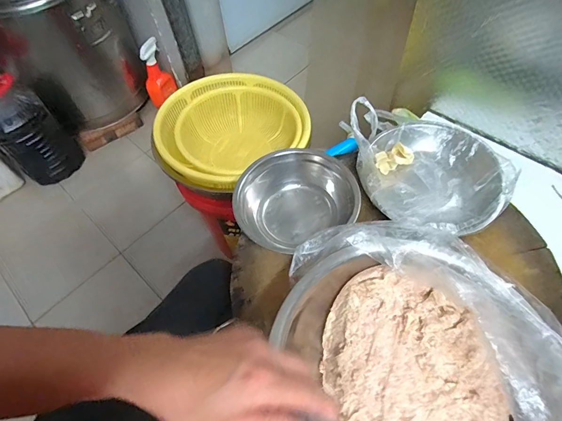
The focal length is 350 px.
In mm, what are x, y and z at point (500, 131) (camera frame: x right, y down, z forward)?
(385, -138, 618)

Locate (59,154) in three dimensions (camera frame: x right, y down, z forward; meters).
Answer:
(-0.843, -0.212, 1.339)

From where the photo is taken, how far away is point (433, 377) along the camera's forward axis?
33.9 centimetres

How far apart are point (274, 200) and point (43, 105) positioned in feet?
3.98

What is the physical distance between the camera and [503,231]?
47.9cm

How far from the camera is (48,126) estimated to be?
1289 millimetres

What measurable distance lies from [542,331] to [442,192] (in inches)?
9.53

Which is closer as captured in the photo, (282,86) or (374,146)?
(374,146)

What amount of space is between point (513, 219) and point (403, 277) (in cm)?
22.5

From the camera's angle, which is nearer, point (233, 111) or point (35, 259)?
point (233, 111)

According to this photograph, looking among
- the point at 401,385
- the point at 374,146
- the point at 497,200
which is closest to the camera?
the point at 401,385

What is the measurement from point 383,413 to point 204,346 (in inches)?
7.47

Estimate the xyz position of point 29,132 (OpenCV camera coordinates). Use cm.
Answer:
(-88.2, -27.5, 123.6)

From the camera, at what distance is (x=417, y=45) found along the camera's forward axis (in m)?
0.63

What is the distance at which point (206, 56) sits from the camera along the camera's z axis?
149.2 cm

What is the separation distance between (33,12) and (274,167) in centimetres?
112.7

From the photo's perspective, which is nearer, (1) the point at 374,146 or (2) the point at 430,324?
(2) the point at 430,324

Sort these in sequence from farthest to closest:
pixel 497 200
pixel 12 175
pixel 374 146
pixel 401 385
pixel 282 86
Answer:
pixel 12 175 → pixel 282 86 → pixel 374 146 → pixel 497 200 → pixel 401 385

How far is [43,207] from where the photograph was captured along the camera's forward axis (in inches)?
53.79

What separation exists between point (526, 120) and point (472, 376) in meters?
0.45

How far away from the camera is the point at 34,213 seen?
4.416ft

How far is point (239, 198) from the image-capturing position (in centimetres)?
47.9

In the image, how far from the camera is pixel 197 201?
0.78 metres
